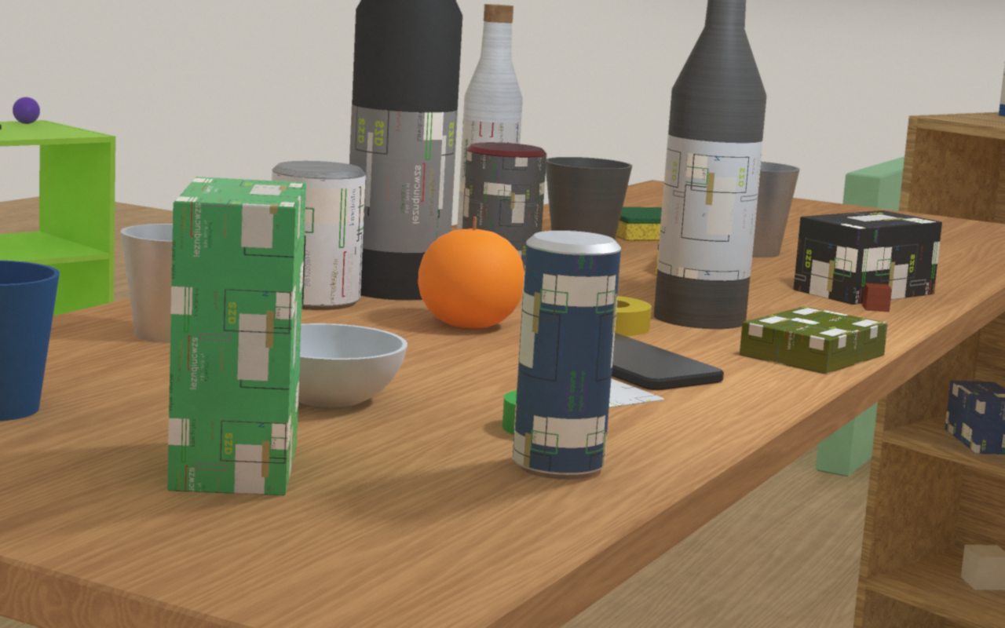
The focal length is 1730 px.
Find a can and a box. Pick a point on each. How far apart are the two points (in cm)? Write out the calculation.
Can: at (566, 353), depth ~ 95.1 cm
Box: at (235, 335), depth ~ 89.2 cm
Difference across the image ~ 17.3 cm
Depth difference = 95.1 - 89.2 = 5.9 cm
Total distance = sqrt(difference across the image**2 + depth difference**2) = sqrt(17.3**2 + 5.9**2) = 18.3 cm
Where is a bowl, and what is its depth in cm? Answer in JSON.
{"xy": [346, 373], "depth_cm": 105.8}
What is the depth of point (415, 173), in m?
1.401
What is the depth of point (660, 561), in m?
3.424
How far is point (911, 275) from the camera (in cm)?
156.3
